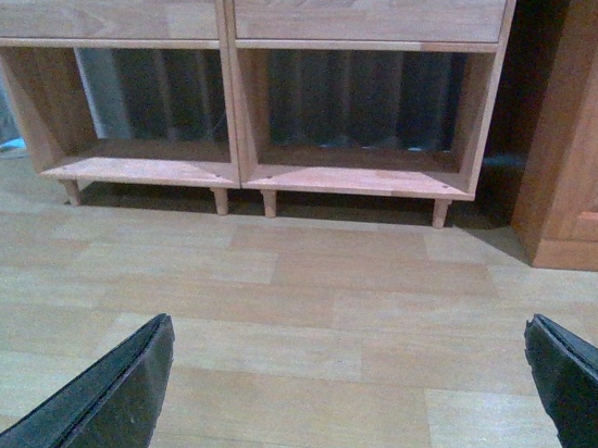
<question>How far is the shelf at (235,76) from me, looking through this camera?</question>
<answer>Approximately 1.002 metres</answer>
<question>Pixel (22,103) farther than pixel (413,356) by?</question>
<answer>Approximately 0.331 metres</answer>
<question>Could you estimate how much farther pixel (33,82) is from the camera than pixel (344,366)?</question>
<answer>Approximately 0.366 metres</answer>
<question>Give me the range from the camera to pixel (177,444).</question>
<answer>Approximately 0.632 metres</answer>
